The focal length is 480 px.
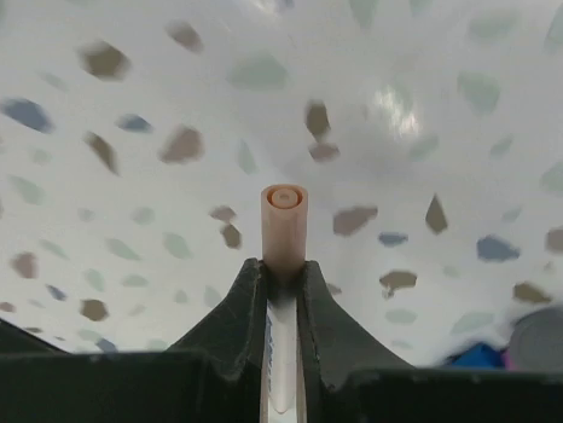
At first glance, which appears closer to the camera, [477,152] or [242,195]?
[477,152]

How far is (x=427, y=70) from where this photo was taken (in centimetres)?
15.0

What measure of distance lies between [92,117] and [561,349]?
20.8cm

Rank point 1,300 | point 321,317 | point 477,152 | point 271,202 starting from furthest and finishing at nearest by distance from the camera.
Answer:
point 1,300
point 477,152
point 271,202
point 321,317

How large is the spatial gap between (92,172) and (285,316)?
10.4 centimetres

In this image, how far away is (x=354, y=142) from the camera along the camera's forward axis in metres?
0.169

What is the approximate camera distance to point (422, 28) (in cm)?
14.2

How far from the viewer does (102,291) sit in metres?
0.240

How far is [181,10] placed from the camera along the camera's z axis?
148mm

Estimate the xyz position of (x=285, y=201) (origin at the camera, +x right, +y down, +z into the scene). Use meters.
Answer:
(0.001, -0.003, 0.124)

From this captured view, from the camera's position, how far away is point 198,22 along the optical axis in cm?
14.9

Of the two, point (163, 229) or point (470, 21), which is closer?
point (470, 21)

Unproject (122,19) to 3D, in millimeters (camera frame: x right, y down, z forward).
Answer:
(-51, -61, 152)

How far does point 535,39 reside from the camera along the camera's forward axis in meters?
0.140

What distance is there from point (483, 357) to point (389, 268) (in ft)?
0.233

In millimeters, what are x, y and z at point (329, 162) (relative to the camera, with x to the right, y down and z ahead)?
(18, -18, 176)

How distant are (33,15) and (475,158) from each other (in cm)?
15.7

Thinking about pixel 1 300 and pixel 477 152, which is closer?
pixel 477 152

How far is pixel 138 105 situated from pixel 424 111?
0.100 metres

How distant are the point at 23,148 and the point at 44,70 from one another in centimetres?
3.8

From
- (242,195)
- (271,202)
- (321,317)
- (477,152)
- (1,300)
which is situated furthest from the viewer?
(1,300)

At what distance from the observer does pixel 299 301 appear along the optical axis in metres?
0.112

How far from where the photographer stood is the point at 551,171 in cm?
16.6
